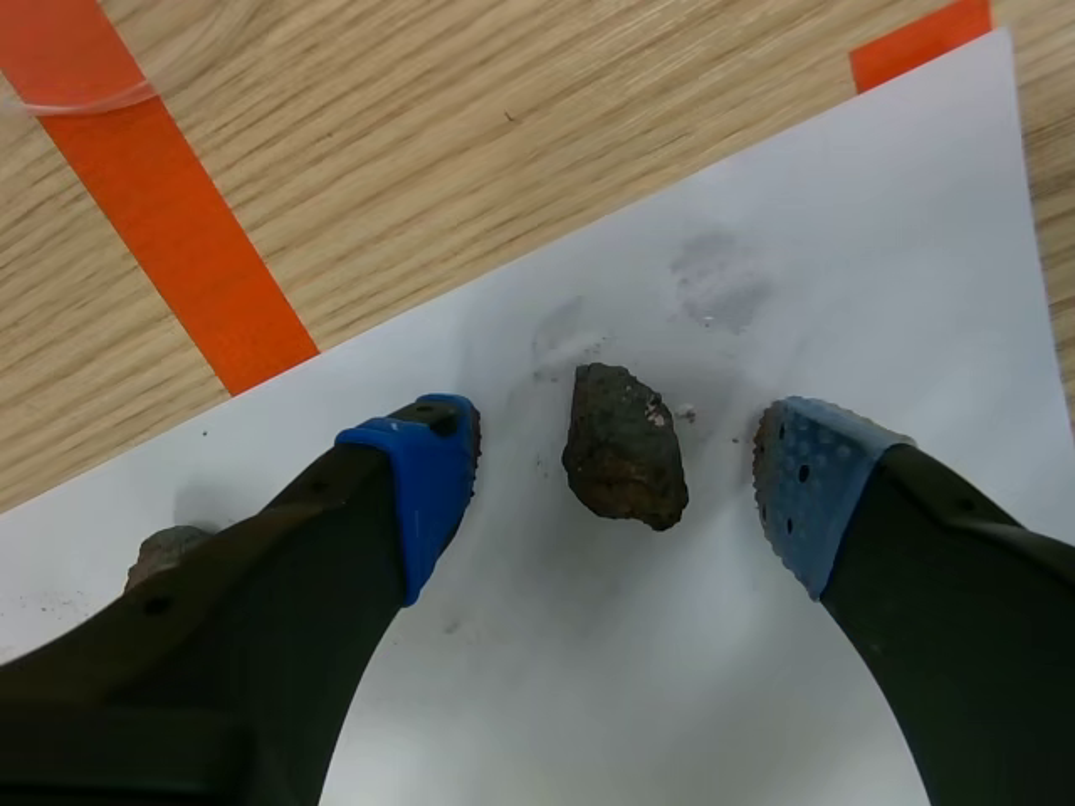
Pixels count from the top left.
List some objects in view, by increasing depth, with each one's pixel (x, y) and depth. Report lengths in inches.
- orange tape strip: [911, 46]; 3.8 in
- clear plastic dish: [172, 42]; 3.9 in
- dark brown rock: [622, 457]; 4.1 in
- orange tape strip: [136, 163]; 4.2 in
- white paper sheet: [875, 256]; 4.2 in
- dark brown rock: [163, 549]; 4.9 in

